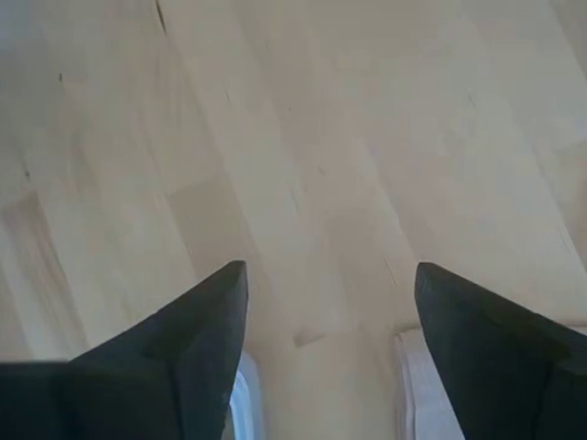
Q: How much distance separates the camera from the spot at x=146, y=326? No need to be exact.
A: 3 inches.
Q: How far is the spot at x=182, y=238 from me, looking through this camera? No need to be exact.
A: 11 inches.
Q: How far back from the lens is the spot at x=500, y=359? No need to be exact.
A: 3 inches.
